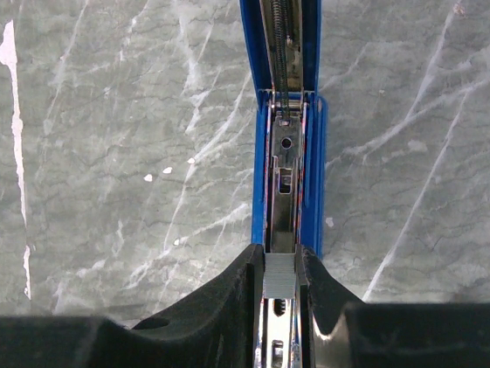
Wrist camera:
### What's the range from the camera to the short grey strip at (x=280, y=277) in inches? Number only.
6

